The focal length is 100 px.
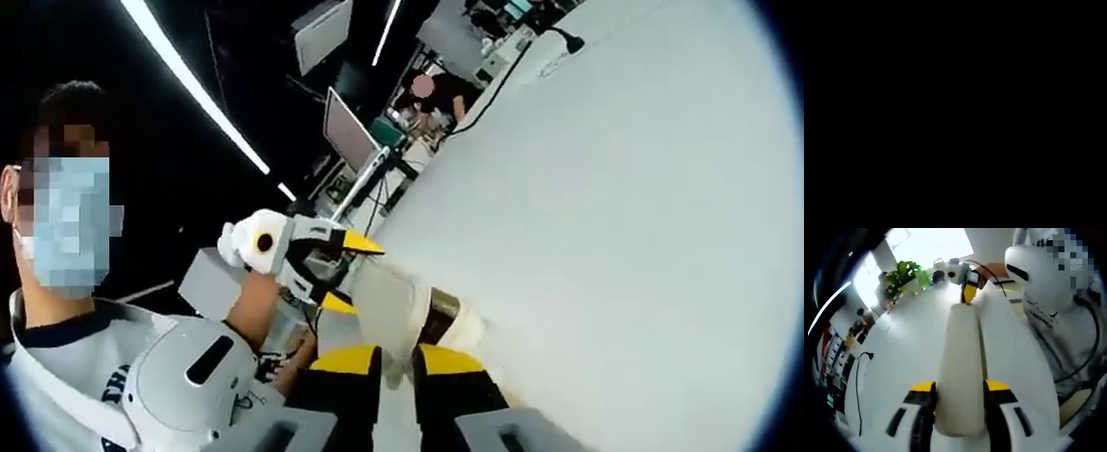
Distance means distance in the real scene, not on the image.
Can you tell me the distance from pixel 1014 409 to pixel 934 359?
0.17m

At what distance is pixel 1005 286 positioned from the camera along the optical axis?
179.1 cm

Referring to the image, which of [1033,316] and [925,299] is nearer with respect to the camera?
[1033,316]

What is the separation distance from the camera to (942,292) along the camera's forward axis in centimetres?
45.3

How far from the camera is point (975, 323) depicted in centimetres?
15.9

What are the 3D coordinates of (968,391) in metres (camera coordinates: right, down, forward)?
(0.008, 0.055, 0.093)

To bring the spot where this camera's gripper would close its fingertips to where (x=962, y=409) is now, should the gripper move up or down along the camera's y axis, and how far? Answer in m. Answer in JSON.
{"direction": "down", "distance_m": 0.021}

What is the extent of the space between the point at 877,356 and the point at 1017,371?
1.541 ft

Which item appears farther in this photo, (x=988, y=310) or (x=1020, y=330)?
(x=988, y=310)

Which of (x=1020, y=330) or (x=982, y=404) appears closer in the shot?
(x=982, y=404)

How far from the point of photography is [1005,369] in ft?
0.45

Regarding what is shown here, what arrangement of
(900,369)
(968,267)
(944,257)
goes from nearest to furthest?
(900,369)
(968,267)
(944,257)

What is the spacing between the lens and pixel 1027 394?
0.321 feet

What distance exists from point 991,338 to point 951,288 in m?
0.39

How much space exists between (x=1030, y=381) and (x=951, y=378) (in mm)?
116

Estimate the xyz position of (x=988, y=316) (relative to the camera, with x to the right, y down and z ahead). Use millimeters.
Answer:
(67, -54, 225)

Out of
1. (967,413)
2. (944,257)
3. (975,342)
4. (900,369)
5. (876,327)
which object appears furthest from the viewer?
(944,257)

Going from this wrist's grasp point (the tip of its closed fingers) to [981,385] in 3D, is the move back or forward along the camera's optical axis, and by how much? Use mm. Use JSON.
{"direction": "back", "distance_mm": 26}

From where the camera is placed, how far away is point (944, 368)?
11.3cm

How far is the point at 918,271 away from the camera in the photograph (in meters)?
0.63

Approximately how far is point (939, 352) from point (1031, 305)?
232 millimetres

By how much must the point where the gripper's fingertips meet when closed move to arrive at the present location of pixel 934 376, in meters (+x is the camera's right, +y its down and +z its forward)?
(-0.045, 0.019, 0.046)

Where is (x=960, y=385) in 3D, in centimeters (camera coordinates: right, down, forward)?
(0.0, 5.0, 9.6)

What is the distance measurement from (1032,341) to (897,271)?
999mm

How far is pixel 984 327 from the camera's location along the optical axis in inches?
8.20

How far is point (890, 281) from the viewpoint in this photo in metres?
0.60

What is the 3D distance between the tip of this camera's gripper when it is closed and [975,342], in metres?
0.05
